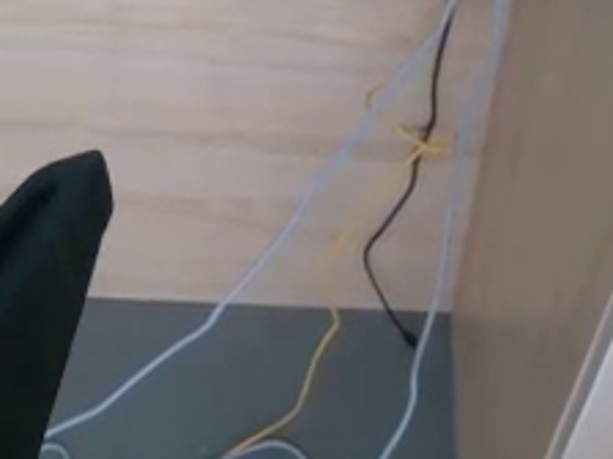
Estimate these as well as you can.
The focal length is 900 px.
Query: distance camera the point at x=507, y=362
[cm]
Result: 83.5 cm
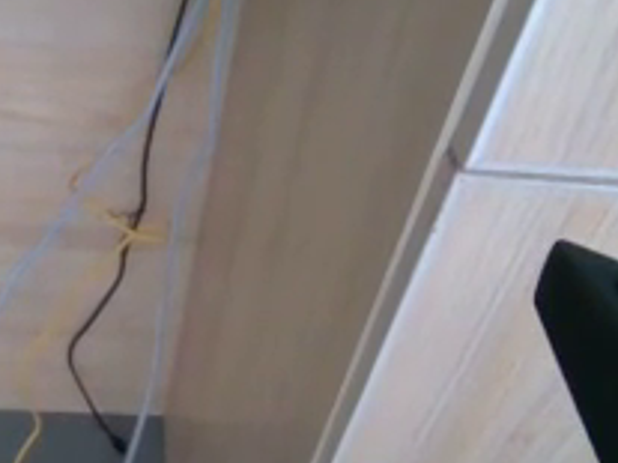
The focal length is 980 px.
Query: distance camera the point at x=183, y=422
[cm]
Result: 108.7 cm
